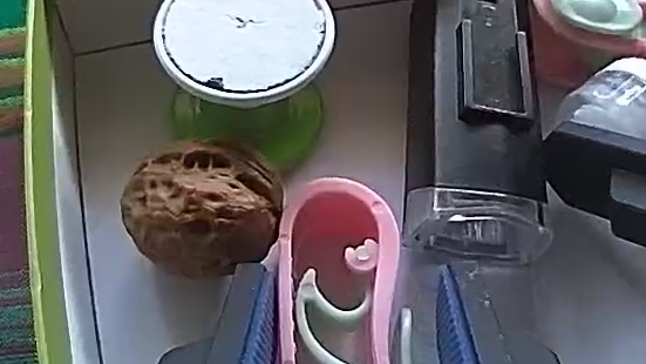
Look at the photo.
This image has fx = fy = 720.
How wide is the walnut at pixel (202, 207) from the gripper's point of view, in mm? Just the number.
30
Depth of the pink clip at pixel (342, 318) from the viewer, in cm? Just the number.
12.1
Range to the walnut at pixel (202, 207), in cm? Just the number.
12.0
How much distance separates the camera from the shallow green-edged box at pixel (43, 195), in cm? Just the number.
11.4
